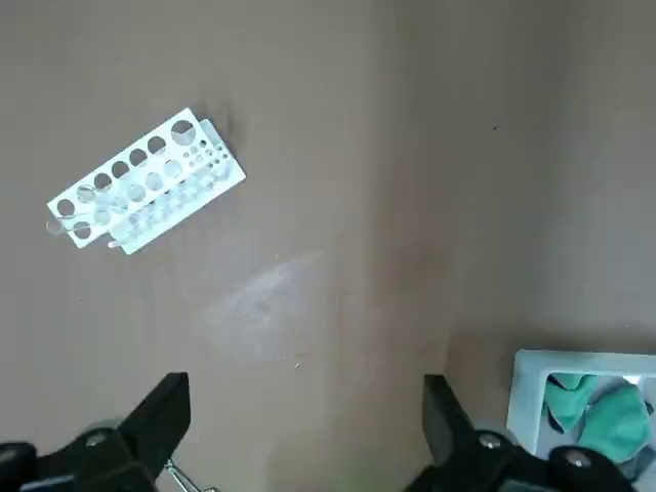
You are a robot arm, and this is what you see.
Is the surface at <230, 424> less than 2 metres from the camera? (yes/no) Yes.
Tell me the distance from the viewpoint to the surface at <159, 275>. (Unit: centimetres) 61.8 centimetres.
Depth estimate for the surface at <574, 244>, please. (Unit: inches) 24.3 inches.
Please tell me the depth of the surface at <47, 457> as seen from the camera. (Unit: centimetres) 12.6 centimetres.
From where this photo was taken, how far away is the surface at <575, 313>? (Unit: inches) 25.1 inches.
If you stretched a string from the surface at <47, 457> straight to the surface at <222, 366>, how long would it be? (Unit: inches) 21.3 inches.
